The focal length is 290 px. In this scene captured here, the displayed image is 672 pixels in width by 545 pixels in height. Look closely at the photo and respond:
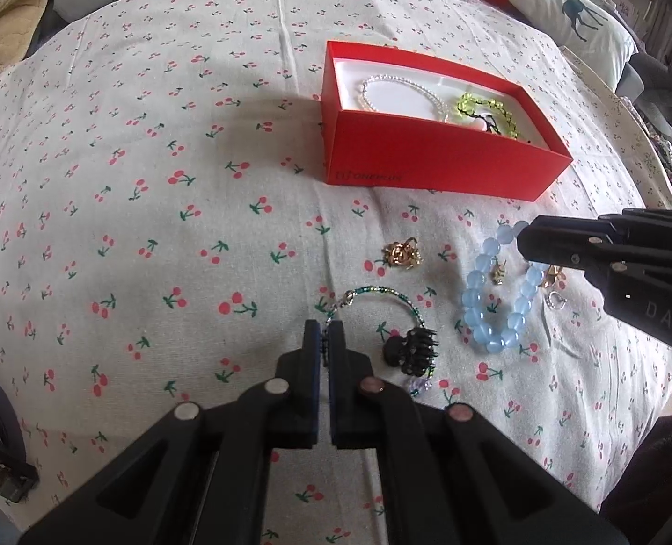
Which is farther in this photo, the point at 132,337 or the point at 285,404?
the point at 132,337

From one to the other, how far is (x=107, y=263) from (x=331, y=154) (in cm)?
14.2

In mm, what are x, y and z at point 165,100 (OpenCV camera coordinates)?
(-136, -137, 171)

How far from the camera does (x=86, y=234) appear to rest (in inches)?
4.99

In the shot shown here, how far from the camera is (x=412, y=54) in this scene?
162mm

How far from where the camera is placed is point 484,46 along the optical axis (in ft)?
0.974

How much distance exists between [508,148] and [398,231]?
88 mm

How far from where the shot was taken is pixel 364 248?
156 millimetres

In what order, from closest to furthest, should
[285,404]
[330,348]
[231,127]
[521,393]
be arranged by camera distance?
[285,404], [330,348], [521,393], [231,127]

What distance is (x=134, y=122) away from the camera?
0.524ft

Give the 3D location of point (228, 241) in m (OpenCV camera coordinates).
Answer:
(-0.055, -0.015, 0.140)

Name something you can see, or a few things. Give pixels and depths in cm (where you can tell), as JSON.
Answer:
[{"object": "green thin-bead bracelet", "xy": [382, 296]}, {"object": "blue bead bracelet", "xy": [499, 304]}, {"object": "cherry-print cloth", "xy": [147, 196], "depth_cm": 14.0}, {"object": "red box", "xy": [433, 170], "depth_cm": 16.1}]

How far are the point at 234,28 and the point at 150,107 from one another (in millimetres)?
152

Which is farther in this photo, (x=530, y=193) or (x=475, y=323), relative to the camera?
(x=530, y=193)

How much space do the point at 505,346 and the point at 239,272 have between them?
0.507 ft

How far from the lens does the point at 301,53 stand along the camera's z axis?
209 millimetres

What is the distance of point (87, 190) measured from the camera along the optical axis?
0.135 metres

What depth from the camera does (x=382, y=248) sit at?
159 mm
